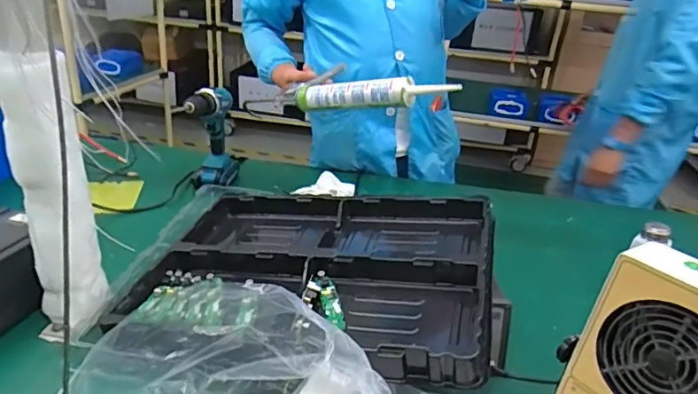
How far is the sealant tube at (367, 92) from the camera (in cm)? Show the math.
Edge pixels: (294, 96), (461, 90)
Real size ≈ 30.9 cm
Size in pixels = √((461 − 294)² + (96 − 90)²) = 167 px
Focal length ≈ 510 px
Depth = focal length × real size ÷ size in pixels = 510 × 30.9 ÷ 167 = 94.4 cm
